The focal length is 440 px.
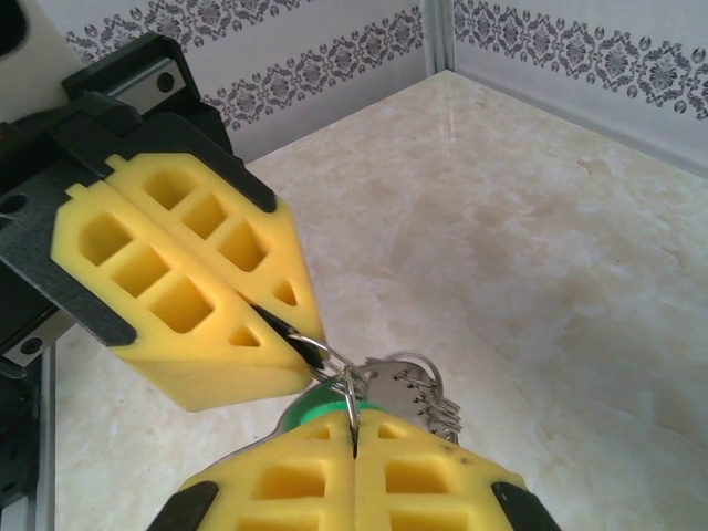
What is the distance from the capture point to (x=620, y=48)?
0.513m

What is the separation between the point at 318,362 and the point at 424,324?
12.85 inches

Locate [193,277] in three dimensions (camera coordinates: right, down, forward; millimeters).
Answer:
(-35, 2, 94)

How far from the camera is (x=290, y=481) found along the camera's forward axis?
0.072 metres

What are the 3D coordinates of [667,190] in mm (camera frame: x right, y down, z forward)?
(334, -85, 459)

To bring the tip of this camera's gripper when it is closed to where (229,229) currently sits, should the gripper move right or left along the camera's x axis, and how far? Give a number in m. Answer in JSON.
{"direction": "left", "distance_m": 0.029}

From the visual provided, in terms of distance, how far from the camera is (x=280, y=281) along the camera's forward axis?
0.321ft

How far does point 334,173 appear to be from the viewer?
620mm

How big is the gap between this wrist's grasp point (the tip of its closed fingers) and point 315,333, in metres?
0.023

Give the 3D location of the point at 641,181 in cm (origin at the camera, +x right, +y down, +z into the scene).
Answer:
(31.7, -9.8, 47.7)

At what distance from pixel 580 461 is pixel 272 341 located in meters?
0.302

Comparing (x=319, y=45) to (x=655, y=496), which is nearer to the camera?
(x=655, y=496)

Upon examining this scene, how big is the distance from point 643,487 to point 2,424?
1.787 feet

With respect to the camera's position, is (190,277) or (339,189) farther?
(339,189)

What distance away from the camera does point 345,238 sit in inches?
20.47

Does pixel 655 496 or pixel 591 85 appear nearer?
pixel 655 496

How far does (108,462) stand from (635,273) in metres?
0.508

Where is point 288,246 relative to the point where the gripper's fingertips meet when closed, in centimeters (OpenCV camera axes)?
(-1.6, -4.1, 0.8)

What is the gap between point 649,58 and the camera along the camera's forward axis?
48.8 cm

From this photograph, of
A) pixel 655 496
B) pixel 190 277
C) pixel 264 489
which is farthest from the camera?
pixel 655 496

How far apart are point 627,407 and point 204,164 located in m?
0.349

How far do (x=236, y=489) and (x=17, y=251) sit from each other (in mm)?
69

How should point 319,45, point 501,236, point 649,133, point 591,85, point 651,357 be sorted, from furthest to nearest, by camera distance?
point 319,45 > point 591,85 > point 649,133 > point 501,236 > point 651,357

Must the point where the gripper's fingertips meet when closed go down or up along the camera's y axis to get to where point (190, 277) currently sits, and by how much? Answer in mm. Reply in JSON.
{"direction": "up", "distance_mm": 34}

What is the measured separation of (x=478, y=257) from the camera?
1.494 ft

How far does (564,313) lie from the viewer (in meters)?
0.387

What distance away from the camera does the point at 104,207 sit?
0.314ft
